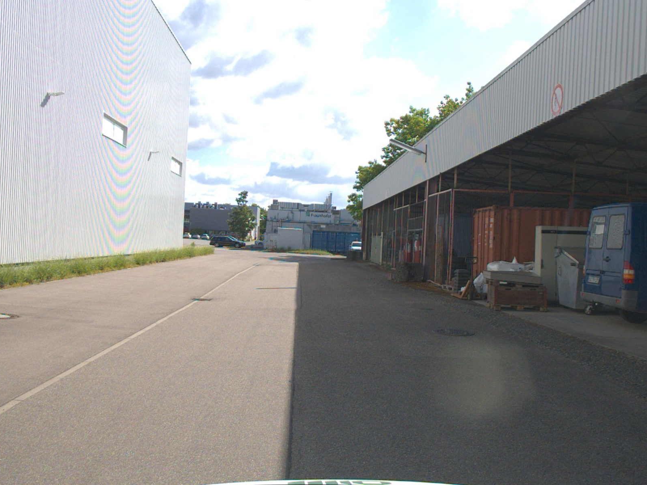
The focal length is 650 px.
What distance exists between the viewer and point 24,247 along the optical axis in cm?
2202

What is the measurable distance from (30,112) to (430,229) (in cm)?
1504

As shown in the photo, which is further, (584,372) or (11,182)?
(11,182)

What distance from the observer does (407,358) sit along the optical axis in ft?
28.1

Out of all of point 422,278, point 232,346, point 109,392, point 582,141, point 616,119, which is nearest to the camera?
point 109,392

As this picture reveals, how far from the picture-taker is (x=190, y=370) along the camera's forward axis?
7.63 m

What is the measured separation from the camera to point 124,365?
7843 mm

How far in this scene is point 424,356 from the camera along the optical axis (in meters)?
8.78

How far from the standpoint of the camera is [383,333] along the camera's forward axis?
10.8 meters

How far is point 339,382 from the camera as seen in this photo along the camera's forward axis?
706 centimetres

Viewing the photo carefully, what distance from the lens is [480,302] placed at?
17.1 m

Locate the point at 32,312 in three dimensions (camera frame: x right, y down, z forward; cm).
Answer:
(-537, 123, 1190)

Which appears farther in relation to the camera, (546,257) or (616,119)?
(616,119)

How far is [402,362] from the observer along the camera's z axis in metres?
8.31

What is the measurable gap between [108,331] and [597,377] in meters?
7.26

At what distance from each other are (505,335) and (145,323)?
248 inches

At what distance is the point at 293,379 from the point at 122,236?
28820 millimetres

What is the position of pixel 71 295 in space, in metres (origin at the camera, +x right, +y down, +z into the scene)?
(-5.98, 1.19, 15.34)

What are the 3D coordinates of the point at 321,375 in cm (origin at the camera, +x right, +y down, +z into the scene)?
(-3, 143, 738)

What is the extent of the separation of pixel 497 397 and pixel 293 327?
5.07m

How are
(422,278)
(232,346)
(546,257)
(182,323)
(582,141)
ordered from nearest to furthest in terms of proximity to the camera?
1. (232,346)
2. (182,323)
3. (546,257)
4. (582,141)
5. (422,278)

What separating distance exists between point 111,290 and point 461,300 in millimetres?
9383
